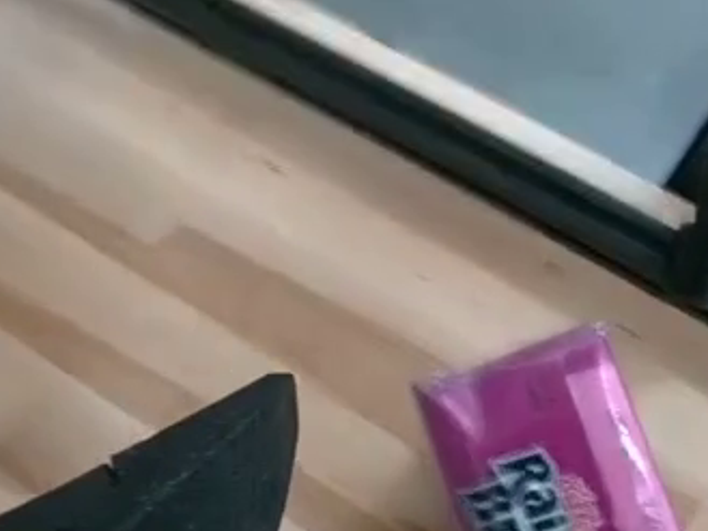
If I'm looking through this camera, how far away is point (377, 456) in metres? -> 0.253 m from the camera.
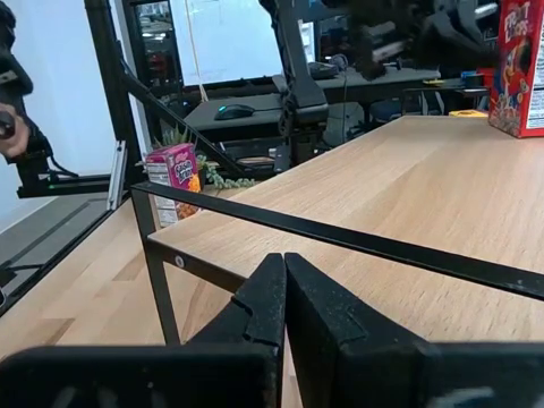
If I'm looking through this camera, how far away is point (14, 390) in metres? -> 0.034 m from the camera.
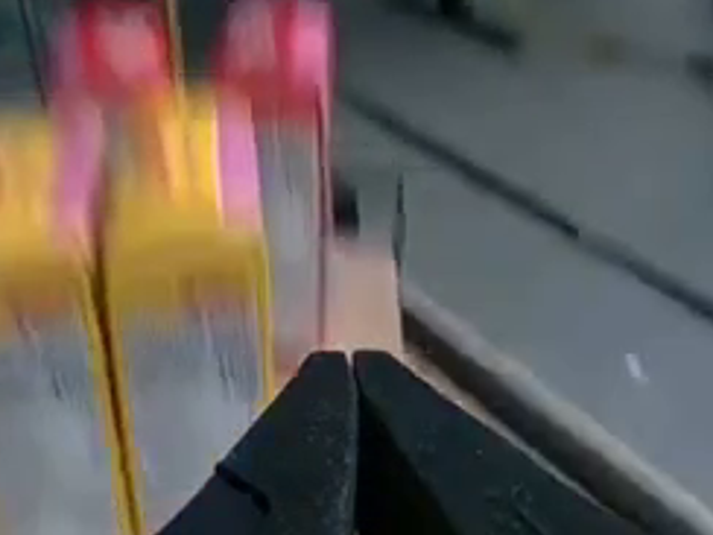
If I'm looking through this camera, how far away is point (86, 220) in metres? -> 0.237 m from the camera.
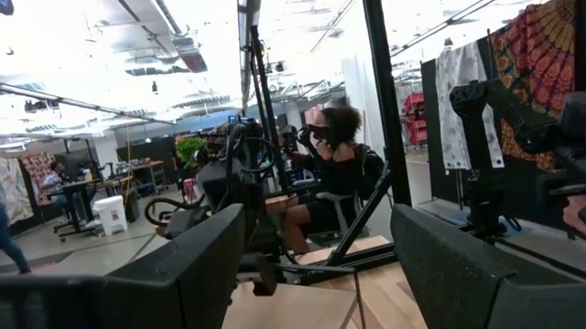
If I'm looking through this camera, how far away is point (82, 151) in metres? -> 4.983 m from the camera.
